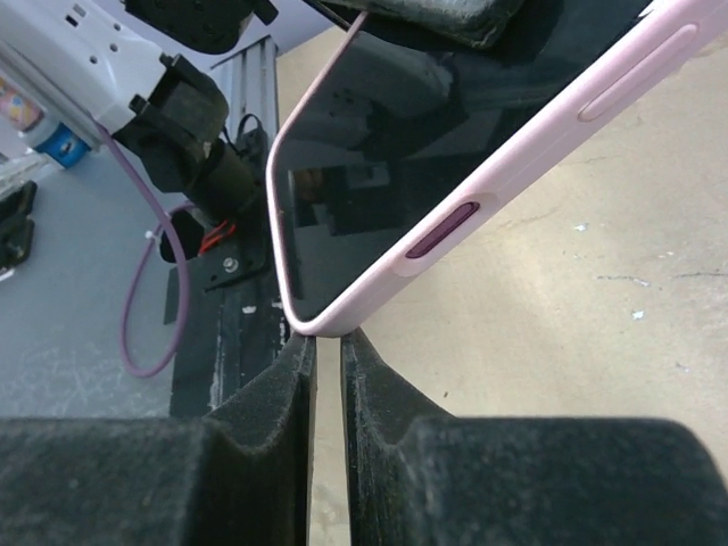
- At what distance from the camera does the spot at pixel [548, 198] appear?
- ~35.9 centimeters
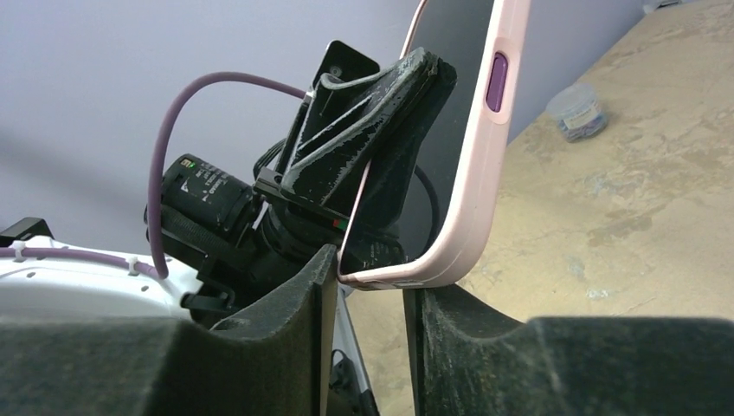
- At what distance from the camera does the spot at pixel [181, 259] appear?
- ~25.9 centimeters
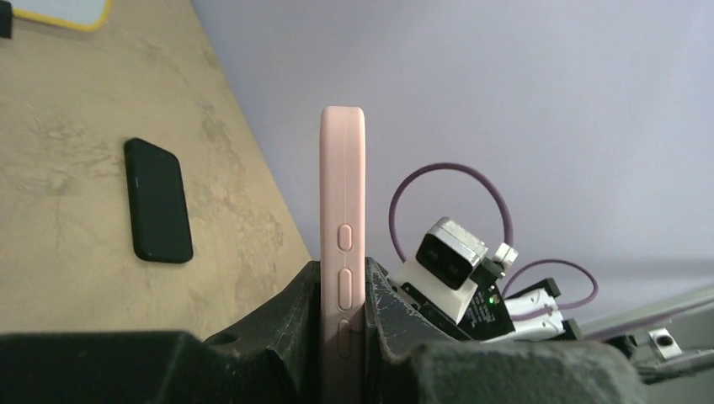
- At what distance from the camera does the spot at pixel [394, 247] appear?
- ~80.9 centimeters
